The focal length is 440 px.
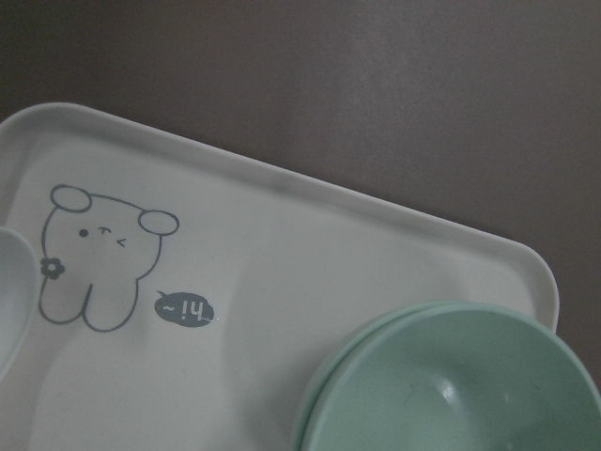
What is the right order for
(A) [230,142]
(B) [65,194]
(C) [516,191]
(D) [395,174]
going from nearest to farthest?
(B) [65,194], (A) [230,142], (D) [395,174], (C) [516,191]

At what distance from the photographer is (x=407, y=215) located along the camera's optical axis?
10.26 inches

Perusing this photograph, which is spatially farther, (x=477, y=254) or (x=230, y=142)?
(x=477, y=254)

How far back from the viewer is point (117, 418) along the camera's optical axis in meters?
0.21

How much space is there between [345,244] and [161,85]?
132mm

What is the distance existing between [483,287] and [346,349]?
120 mm

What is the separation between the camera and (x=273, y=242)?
238mm

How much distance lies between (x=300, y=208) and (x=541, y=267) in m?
0.17

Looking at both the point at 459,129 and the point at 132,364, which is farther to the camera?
the point at 459,129

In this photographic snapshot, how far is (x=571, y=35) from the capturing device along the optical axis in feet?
1.00

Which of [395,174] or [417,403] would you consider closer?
[417,403]

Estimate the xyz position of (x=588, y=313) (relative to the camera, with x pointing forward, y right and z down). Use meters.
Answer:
(0.293, 0.194, 0.058)

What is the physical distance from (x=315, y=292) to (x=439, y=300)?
0.08 meters

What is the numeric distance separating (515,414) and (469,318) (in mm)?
62

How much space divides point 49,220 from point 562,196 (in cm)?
31.1

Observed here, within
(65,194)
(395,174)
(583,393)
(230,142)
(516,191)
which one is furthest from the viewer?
(516,191)

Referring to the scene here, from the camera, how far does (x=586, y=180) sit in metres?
0.30

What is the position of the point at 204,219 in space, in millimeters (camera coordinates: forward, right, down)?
(230, -51, -4)

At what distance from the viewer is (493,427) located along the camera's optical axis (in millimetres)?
219

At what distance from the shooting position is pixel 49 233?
213mm

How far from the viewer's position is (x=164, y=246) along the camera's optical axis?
0.22 m

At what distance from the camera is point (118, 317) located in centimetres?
21.7

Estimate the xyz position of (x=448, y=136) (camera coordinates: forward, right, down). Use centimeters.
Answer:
(27.5, 9.3, -5.7)
